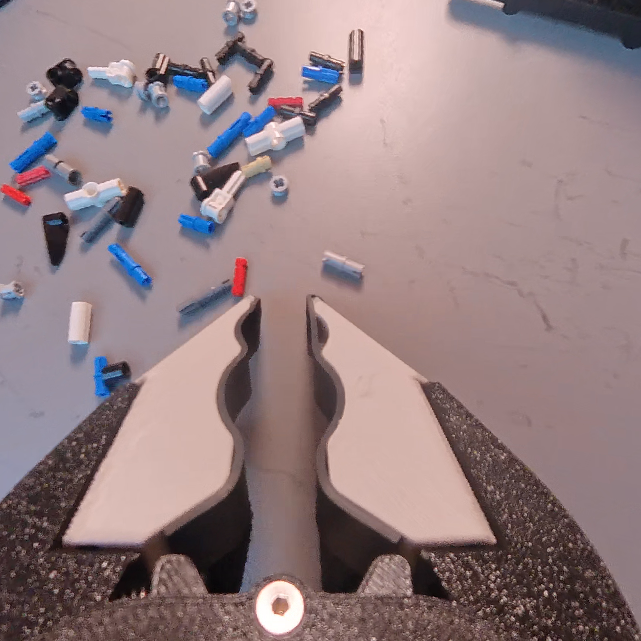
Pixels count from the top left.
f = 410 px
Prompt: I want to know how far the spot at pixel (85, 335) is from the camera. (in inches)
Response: 6.2 inches.

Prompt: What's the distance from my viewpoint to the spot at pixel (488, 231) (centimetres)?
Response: 16.1 centimetres.

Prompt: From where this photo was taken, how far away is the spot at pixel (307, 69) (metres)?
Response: 0.182 metres.

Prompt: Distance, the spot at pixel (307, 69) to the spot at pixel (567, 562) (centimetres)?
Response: 19.1 centimetres.

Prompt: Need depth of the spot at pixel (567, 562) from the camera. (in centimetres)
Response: 6.2 centimetres.

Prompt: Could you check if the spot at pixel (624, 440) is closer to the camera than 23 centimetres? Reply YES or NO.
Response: YES.

